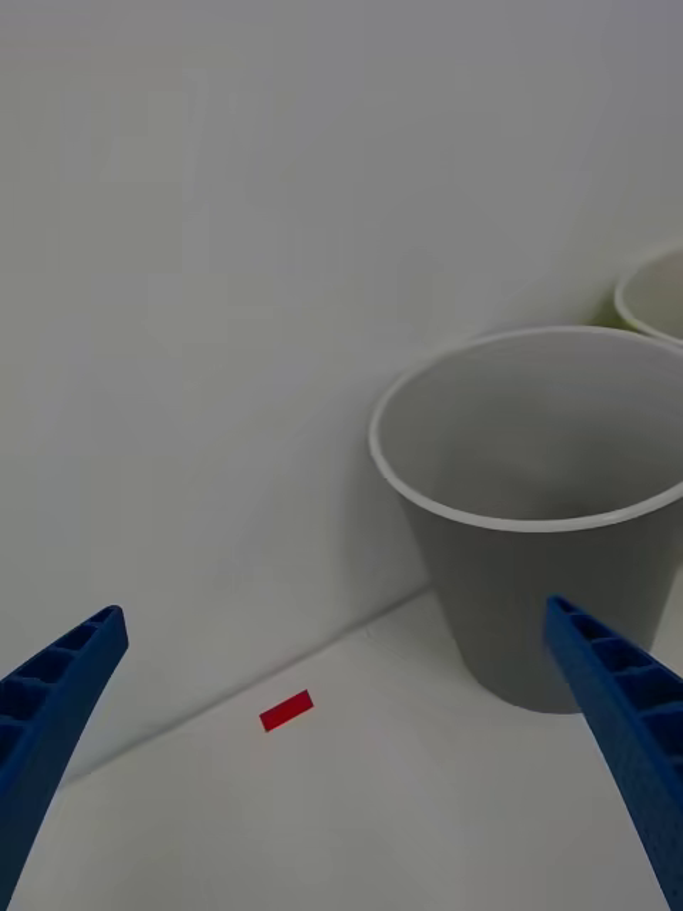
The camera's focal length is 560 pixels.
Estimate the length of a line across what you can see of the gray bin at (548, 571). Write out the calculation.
True size ≈ 28.6 cm
Edges: (525, 332), (525, 708)
Size in pixels = 708 − 332 = 376 px
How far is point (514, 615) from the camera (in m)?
0.34
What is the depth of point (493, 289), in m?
0.41
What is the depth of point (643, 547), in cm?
29.1
